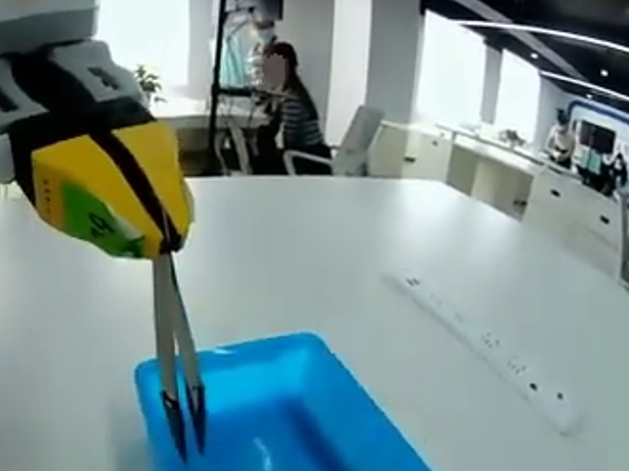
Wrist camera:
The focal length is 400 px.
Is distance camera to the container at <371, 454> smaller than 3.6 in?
No.
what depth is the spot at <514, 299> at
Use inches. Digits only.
19.8
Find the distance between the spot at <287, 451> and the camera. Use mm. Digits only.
224
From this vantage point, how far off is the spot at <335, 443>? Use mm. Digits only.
228
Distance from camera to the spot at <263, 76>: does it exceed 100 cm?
Yes.
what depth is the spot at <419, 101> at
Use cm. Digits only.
476.0
